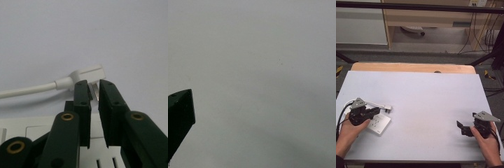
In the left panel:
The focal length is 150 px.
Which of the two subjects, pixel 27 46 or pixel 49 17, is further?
pixel 49 17

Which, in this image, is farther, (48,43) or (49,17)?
(49,17)

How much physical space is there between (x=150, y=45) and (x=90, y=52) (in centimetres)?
11.4

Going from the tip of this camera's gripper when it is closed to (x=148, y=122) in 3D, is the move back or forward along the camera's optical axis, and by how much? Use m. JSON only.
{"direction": "back", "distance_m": 0.046}

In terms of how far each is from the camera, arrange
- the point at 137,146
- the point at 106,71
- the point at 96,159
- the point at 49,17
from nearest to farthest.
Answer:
1. the point at 137,146
2. the point at 96,159
3. the point at 106,71
4. the point at 49,17

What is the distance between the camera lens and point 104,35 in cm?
25.9

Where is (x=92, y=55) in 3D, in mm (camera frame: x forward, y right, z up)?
(223, 12, 41)

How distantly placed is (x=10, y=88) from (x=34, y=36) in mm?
99

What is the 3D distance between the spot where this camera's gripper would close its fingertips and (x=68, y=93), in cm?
6.5

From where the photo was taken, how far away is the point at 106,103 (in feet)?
0.275

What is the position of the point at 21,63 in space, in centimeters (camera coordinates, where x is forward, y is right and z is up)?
(19.0, -8.0, 2.6)

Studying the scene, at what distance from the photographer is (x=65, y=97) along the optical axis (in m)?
0.170

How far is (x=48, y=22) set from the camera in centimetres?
25.6

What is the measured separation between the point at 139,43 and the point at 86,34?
0.093 meters

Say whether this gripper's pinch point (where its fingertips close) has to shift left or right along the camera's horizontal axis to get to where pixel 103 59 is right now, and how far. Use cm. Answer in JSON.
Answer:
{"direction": "right", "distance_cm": 2.3}

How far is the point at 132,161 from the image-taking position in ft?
0.217

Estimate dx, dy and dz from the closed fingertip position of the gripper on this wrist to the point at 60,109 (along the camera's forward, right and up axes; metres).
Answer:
(0.046, -0.030, -0.019)

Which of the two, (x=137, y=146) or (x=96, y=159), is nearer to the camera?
(x=137, y=146)

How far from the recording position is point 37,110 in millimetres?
155

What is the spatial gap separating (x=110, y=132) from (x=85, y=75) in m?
0.080

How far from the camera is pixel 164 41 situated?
28.2 centimetres

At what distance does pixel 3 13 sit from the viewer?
25.0 cm

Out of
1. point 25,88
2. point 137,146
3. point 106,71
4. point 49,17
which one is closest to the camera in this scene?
point 137,146

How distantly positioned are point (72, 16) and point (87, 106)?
0.248m

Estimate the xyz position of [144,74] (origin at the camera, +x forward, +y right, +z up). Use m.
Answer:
(0.217, 0.085, 0.013)

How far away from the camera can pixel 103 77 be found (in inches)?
6.23
